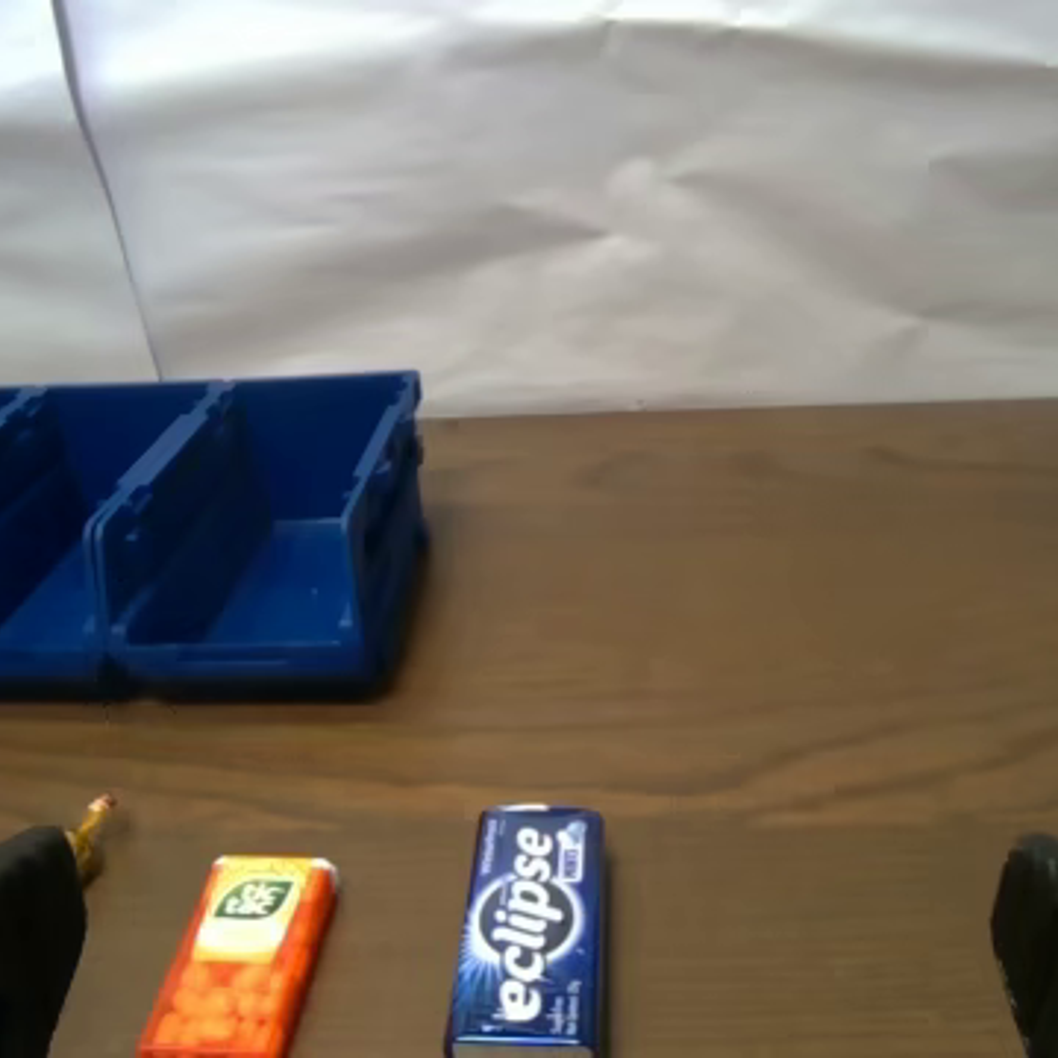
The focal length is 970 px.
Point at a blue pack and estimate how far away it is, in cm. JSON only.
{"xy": [530, 974], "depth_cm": 24.8}
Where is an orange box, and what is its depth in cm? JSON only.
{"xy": [230, 1003], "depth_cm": 25.4}
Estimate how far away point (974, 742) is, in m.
0.346
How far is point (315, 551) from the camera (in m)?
0.481
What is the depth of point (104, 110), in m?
0.529
